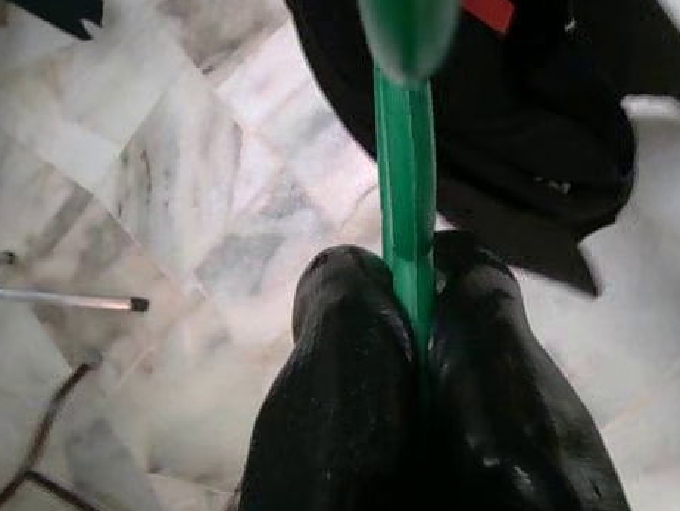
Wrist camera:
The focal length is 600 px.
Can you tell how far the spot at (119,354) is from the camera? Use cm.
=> 111.9 centimeters
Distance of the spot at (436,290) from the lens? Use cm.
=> 7.8 centimeters
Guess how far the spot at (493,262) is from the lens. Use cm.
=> 8.4 centimeters
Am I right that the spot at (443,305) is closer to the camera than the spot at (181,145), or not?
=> yes
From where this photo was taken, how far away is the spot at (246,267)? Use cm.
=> 98.0 centimeters
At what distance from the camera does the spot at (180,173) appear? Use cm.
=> 106.8 centimeters
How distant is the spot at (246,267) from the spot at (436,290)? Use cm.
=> 91.7 centimeters
